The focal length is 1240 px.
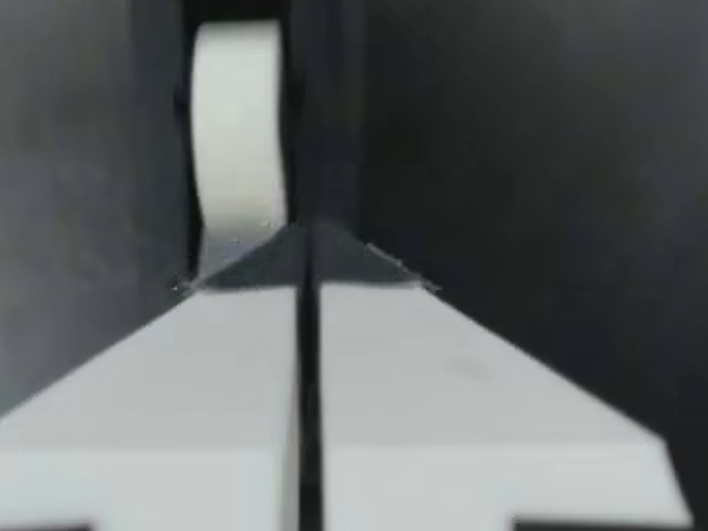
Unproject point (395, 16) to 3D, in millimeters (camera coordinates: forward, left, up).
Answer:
(369, -12, 74)

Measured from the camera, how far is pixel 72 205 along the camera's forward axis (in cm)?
35.4

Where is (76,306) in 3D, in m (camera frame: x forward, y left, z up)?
(0.346, 0.078, -0.012)

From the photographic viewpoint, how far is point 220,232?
0.969 ft

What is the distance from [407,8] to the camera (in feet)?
1.211

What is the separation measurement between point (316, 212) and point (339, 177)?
12 mm

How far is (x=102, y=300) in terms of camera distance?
0.346 m

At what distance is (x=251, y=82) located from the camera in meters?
0.295

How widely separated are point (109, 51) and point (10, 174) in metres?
0.047

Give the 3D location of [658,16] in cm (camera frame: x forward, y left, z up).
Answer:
(36.7, -8.9, 7.3)

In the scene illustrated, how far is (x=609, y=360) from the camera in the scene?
33.9cm

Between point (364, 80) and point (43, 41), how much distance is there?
0.097 metres

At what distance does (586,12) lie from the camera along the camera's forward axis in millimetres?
367

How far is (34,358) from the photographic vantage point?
0.342 m

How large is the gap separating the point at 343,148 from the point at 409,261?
0.151 feet

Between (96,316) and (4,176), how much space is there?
51mm

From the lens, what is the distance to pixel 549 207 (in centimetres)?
35.2

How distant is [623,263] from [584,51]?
0.064 m
